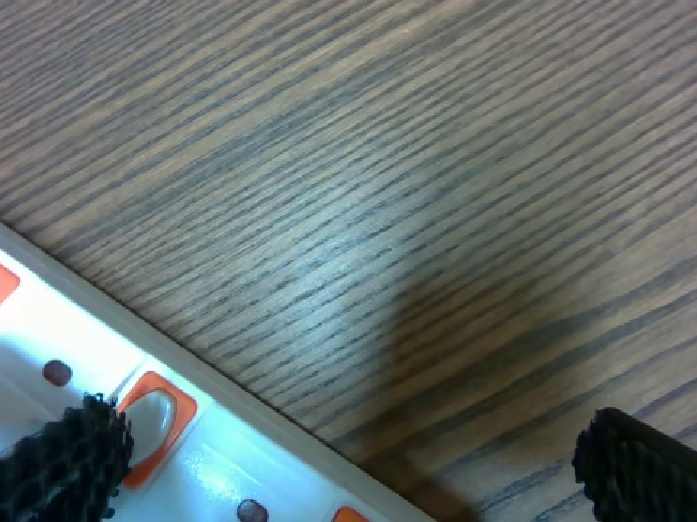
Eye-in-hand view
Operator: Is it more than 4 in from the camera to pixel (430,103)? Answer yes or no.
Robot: yes
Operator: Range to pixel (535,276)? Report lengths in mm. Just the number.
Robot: 120
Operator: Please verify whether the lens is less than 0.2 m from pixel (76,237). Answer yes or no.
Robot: yes
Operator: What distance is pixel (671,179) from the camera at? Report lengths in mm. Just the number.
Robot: 118
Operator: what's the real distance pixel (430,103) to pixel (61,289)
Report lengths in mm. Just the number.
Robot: 105
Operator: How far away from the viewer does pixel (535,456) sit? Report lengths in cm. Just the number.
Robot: 11.6
